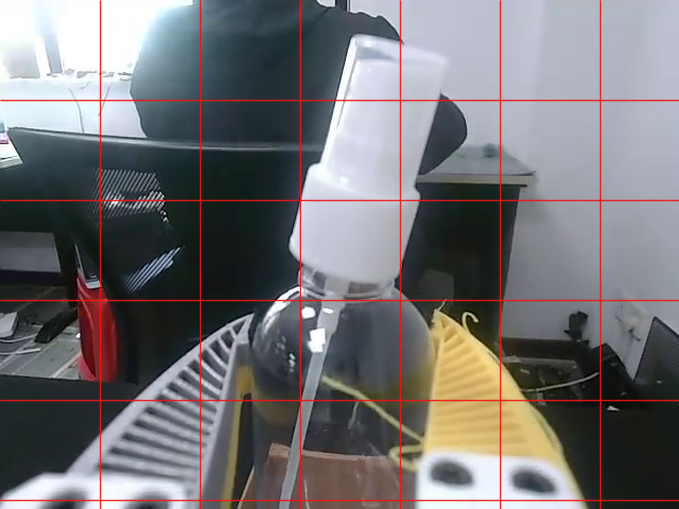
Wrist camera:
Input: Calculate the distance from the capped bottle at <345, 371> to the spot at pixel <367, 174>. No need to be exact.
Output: 4 cm.
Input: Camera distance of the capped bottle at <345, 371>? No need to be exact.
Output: 11 cm.
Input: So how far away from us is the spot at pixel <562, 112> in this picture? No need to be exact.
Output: 134 cm.
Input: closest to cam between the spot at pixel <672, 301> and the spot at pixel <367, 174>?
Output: The spot at pixel <367, 174>.
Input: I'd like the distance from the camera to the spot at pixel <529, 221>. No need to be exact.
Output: 144 cm.
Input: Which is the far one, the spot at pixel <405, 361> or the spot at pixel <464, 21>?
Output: The spot at pixel <464, 21>.
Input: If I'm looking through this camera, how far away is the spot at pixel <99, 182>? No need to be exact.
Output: 62 cm.
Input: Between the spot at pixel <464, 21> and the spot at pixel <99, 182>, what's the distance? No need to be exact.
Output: 113 cm.
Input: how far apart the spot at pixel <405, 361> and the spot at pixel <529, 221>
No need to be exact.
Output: 146 cm.
